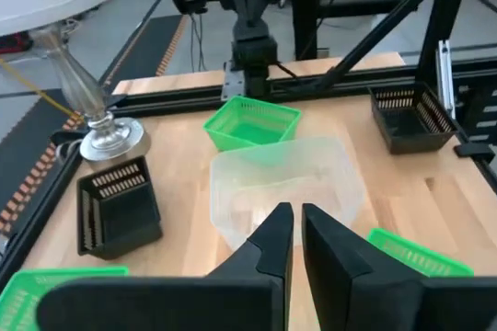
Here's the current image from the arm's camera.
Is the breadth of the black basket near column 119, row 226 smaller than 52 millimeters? No
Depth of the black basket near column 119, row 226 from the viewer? Around 47.9 centimeters
